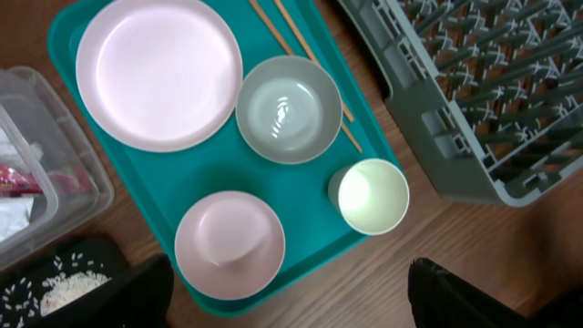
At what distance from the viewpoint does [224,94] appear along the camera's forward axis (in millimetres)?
365

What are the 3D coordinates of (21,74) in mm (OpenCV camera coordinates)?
(-313, -104, 339)

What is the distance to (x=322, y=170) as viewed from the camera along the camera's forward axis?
38.2cm

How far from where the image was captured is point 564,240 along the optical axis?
42.4 cm

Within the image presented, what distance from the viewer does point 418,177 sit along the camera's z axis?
0.399m

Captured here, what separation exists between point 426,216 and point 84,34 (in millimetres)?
475

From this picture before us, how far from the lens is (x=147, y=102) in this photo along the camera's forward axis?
0.355 m

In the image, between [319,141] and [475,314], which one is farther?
[319,141]

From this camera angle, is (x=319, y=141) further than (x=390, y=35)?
Yes

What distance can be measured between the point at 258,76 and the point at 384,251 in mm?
278

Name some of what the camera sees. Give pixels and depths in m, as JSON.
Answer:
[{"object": "pale bowl", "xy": [289, 108], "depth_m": 0.371}, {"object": "chopsticks", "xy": [305, 46], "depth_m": 0.372}, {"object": "teal tray", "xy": [63, 55], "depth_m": 0.343}, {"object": "small cup", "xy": [370, 197], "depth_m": 0.351}, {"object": "pink bowl", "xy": [230, 245], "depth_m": 0.362}, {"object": "red wrapper", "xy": [18, 178], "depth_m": 0.302}]

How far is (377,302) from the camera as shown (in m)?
0.397

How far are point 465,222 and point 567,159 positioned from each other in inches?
5.37

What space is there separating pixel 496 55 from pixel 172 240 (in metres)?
0.467

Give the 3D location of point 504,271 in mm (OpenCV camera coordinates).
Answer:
(300, 152, 415)

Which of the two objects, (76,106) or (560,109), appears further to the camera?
(560,109)

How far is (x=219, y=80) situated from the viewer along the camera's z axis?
364mm

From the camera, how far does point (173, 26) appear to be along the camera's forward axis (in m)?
0.357
